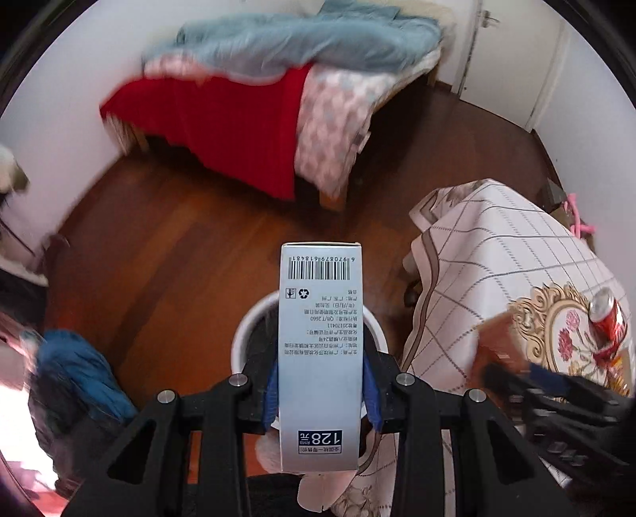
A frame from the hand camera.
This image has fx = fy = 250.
white trash bin visible? yep
Quick one: the spot at pixel (x=464, y=298) nearer the lens than the spot at pixel (x=263, y=129)? yep
Are the camera and the checked floral cloth near (x=497, y=254) less than 60 cm apart? yep
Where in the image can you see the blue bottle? I can't find the blue bottle in this picture.
